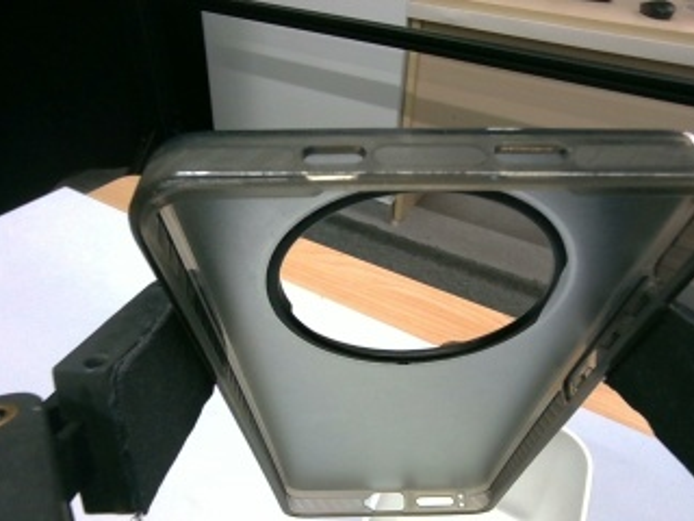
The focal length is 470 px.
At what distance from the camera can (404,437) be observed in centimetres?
11.1

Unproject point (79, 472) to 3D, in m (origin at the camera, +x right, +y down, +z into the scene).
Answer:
(-0.037, 0.029, 0.066)

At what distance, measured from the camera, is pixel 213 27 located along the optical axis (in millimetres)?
1615

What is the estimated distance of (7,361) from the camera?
41.2 cm

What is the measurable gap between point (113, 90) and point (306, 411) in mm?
1522

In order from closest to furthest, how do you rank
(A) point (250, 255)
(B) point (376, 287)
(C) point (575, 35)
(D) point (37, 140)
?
1. (A) point (250, 255)
2. (B) point (376, 287)
3. (C) point (575, 35)
4. (D) point (37, 140)

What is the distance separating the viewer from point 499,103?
1.33 metres

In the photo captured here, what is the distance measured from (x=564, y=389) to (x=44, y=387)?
42.5 centimetres

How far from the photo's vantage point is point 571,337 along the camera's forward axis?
78 mm

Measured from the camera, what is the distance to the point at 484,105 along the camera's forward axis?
4.445 ft

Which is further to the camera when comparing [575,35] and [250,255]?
[575,35]

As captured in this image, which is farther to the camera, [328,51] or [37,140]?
[328,51]

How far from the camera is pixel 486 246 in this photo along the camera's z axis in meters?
1.64

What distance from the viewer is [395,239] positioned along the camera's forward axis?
166.4 centimetres

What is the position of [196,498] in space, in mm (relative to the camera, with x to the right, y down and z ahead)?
(-102, 161, 323)

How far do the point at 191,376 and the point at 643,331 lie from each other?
7.8cm

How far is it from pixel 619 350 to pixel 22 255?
0.60 metres
